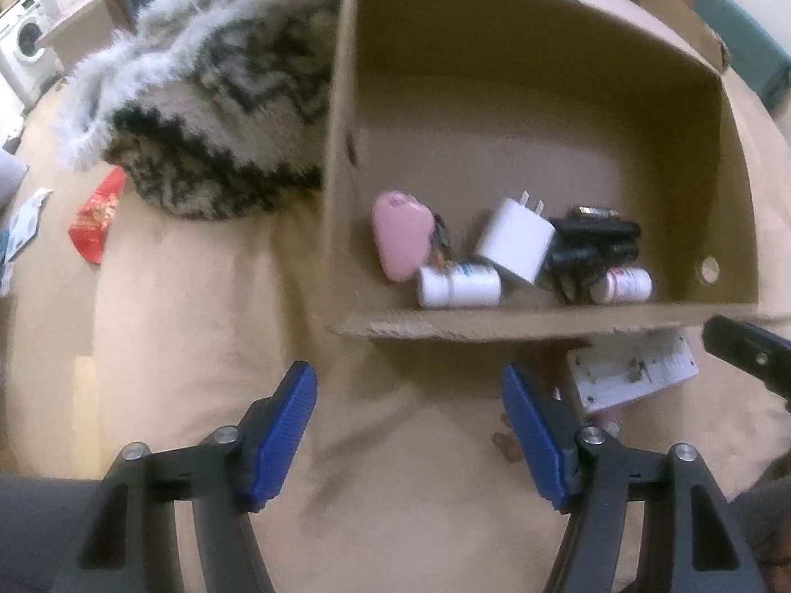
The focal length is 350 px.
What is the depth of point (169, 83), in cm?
17.1
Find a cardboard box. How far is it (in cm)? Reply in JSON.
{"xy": [492, 74], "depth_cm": 22.4}
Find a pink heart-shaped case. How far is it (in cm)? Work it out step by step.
Position in the image: (402, 223)
Edges: (398, 191), (411, 278)
Size in pixels = √((411 − 398)² + (278 − 191)²) = 88 px
Real size ≈ 5.3 cm
Depth = focal length × real size / size in pixels = 350 × 5.3 / 88 = 21.1 cm
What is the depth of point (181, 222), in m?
0.223
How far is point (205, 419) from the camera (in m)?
0.173
